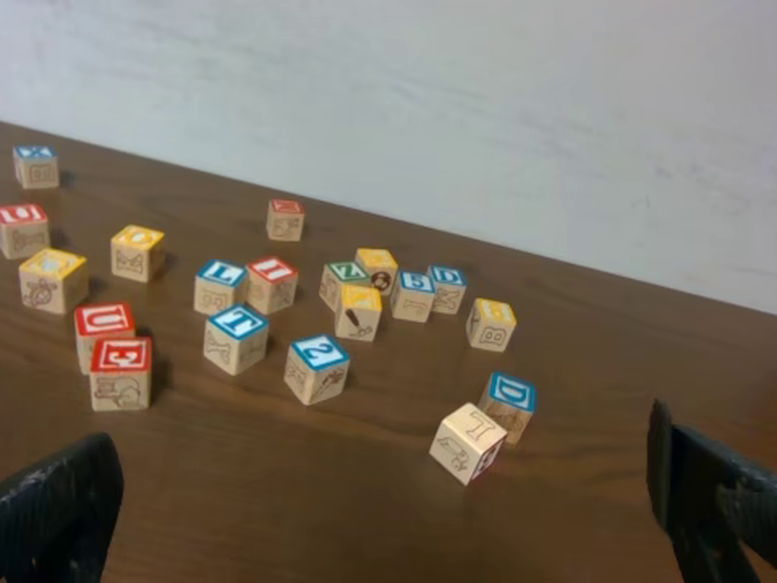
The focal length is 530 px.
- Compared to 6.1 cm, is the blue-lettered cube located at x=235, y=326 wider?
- No.
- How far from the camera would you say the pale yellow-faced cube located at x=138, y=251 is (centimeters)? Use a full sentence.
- From the viewpoint of this photo, the pale yellow-faced cube located at x=138, y=251 is 39.2 cm away.
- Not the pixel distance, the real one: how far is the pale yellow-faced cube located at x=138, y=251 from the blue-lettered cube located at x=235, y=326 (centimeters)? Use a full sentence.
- The distance from the pale yellow-faced cube located at x=138, y=251 to the blue-lettered cube located at x=235, y=326 is 11.6 cm.
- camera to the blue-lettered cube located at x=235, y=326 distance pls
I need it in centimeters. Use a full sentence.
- The blue-lettered cube located at x=235, y=326 appears at a camera distance of 33.8 cm.
